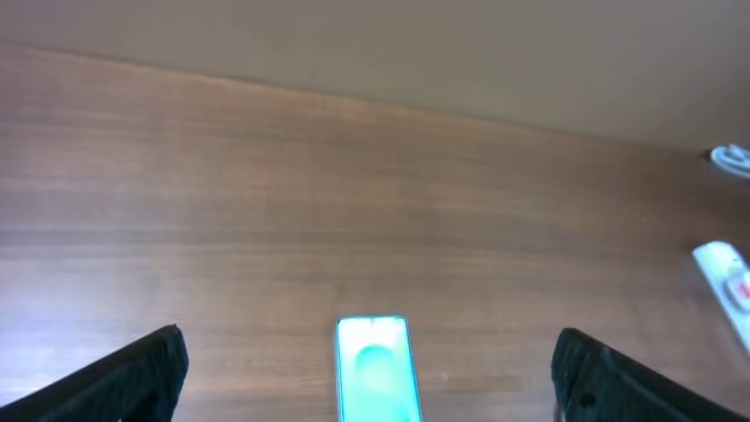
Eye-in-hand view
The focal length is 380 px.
Prompt: How far away along the pointing direction is the phone at (376, 376) from the gripper fingertips? In cm, please.
Response: It's 16.9 cm.

Prompt: What's the end-effector-frame vertical offset between the gripper's line and the phone at (376, 376)? In cm, please.
Response: 20.9 cm down.

